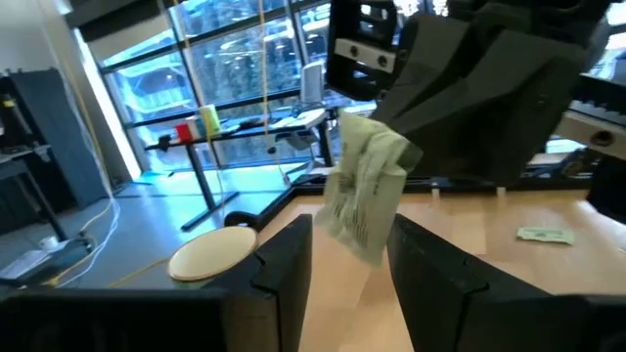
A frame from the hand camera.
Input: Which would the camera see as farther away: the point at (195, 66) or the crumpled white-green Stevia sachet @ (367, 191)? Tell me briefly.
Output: Looks like the point at (195, 66).
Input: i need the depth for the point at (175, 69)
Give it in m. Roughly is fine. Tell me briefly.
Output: It's roughly 4.0 m from the lens.
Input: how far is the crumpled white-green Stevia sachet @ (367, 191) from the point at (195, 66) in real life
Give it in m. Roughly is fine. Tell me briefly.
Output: About 4.3 m, straight-line.
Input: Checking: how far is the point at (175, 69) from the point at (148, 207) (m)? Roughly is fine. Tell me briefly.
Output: The distance is about 1.8 m.
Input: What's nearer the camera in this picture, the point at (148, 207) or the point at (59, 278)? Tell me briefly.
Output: It looks like the point at (59, 278) is nearer.
